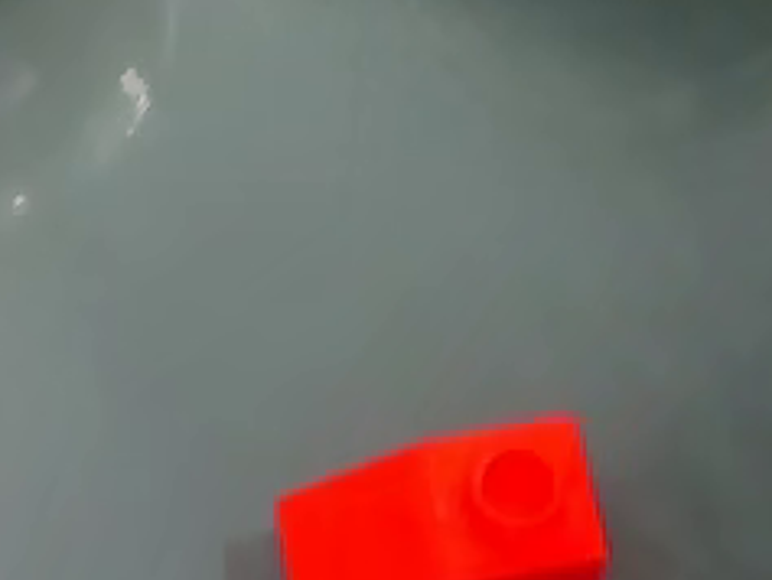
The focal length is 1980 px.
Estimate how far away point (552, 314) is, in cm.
22.6
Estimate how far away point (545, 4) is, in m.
0.241
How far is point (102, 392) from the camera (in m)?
0.225
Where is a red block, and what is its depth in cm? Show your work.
Position in the image: (441, 536)
Edge pixels: (281, 570), (597, 508)
Span in pixels = √((597 − 281)² + (570 − 508)²) = 322 px
True span ≈ 3.3 cm
Depth = focal length × true span ÷ span in pixels = 1980 × 3.3 ÷ 322 = 20.3 cm
